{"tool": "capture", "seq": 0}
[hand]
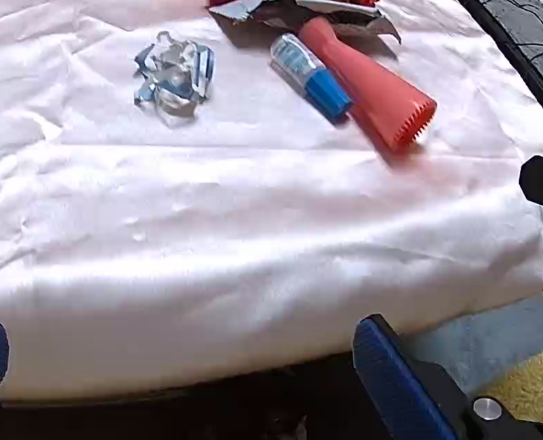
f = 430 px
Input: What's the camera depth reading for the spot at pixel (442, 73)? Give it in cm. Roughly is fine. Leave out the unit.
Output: 30
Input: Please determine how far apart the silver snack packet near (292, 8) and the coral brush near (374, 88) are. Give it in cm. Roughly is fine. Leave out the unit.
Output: 7
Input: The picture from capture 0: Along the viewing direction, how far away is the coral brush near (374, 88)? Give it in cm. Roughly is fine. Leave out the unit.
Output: 22
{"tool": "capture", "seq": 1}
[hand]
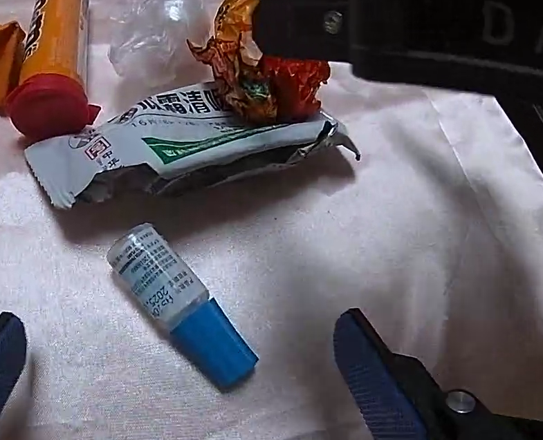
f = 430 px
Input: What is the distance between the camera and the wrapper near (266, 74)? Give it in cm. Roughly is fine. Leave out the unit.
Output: 14
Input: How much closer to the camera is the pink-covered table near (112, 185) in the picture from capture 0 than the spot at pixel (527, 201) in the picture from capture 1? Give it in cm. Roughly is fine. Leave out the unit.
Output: 5
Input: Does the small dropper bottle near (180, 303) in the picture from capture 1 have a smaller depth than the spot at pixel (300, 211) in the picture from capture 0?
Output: yes
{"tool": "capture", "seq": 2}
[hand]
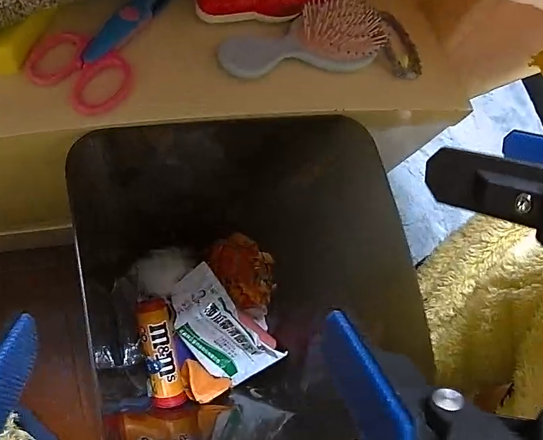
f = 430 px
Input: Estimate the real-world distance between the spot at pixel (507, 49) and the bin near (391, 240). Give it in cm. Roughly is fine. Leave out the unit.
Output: 18
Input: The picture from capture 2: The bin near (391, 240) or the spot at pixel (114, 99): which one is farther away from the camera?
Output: bin near (391, 240)
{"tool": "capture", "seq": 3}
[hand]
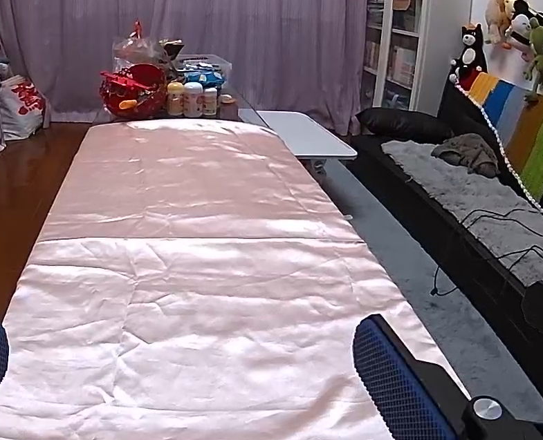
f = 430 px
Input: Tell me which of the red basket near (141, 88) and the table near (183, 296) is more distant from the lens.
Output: red basket
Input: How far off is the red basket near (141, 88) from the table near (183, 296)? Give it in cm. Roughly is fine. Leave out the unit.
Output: 91
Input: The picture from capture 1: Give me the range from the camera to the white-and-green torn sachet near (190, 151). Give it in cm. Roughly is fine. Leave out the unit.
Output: 13
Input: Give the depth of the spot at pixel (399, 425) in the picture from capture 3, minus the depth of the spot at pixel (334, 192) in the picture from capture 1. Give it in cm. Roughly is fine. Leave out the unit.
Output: -9
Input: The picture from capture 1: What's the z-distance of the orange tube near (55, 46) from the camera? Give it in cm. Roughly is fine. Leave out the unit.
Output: 14
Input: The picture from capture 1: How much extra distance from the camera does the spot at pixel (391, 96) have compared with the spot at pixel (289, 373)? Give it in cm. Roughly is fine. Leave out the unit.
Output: 9
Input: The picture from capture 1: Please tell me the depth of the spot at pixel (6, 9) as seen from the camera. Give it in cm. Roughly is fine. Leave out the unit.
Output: 18
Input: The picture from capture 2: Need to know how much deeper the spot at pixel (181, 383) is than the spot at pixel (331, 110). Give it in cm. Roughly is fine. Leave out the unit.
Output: 9
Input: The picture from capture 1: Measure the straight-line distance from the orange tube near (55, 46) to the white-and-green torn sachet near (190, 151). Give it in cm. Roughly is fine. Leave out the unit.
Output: 7
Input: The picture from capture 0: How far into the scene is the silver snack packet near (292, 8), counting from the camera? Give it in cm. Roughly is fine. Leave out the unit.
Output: 24
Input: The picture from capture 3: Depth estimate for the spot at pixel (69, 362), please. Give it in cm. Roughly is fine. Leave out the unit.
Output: 41
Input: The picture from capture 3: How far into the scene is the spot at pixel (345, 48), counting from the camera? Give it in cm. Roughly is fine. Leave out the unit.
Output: 260
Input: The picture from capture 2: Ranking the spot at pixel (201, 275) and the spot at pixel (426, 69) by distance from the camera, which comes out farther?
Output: spot at pixel (201, 275)
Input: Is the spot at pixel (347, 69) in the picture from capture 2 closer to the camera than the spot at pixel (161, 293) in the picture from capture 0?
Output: no
